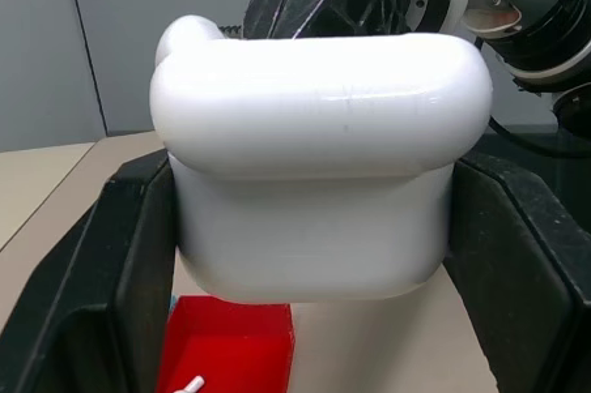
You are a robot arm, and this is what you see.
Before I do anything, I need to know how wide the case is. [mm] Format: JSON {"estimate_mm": 46}
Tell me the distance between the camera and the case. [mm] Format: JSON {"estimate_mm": 75}
